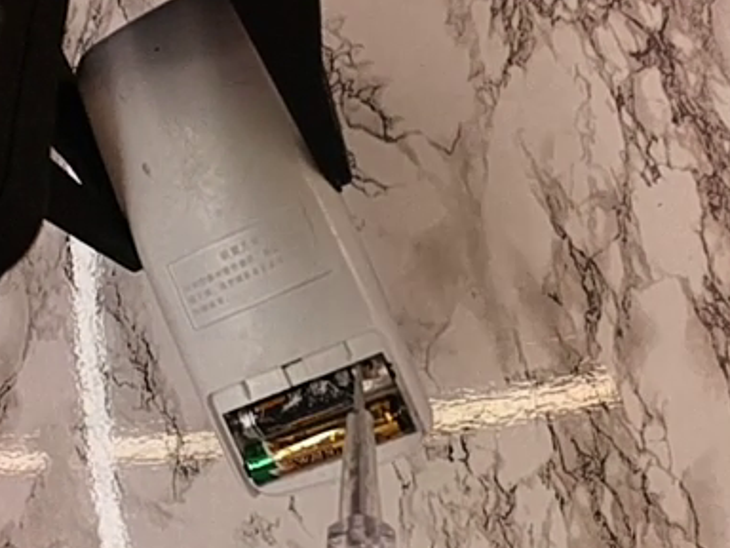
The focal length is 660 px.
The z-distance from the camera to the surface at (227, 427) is 0.164 metres.
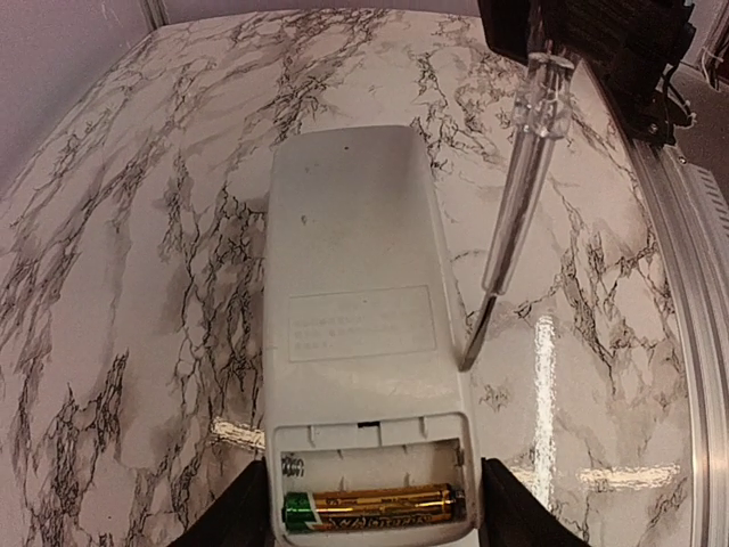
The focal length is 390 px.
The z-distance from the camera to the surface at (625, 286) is 0.237 metres.
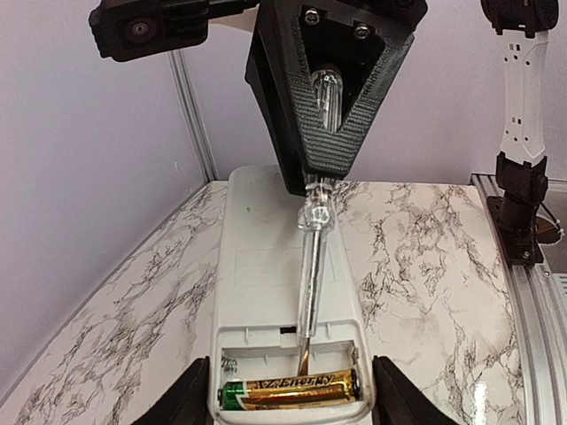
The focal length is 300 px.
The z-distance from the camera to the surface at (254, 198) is 0.140 metres.
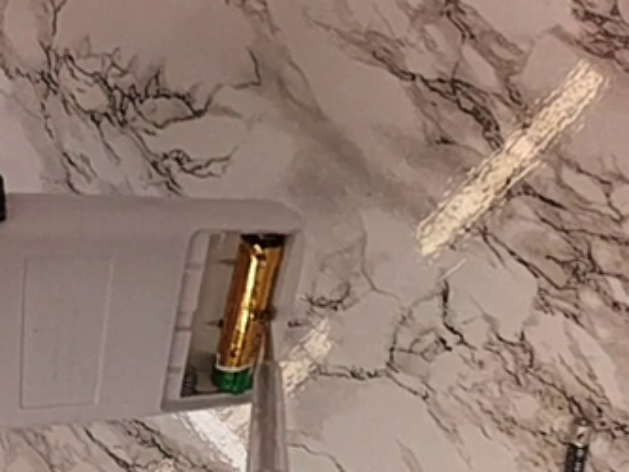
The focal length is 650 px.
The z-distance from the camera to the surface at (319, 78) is 0.273 metres.
